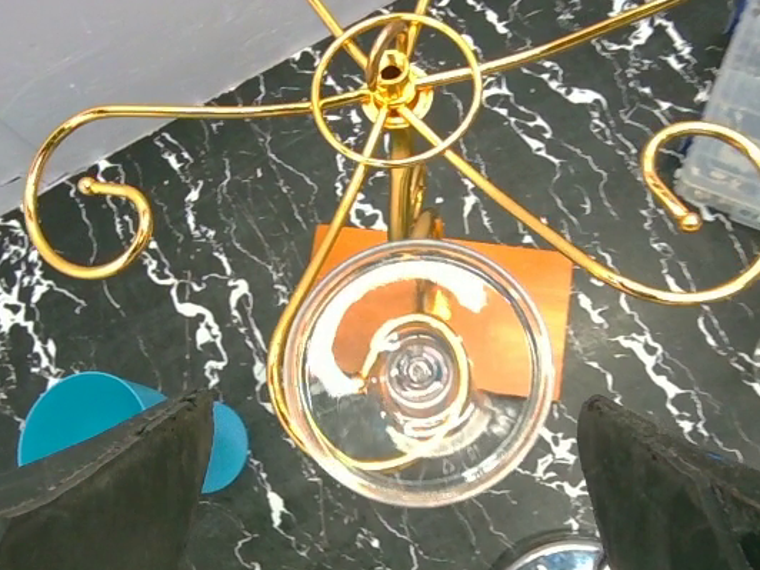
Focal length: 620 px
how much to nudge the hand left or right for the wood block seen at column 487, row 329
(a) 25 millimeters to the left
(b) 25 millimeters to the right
b
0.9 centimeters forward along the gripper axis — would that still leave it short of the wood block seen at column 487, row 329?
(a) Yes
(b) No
a
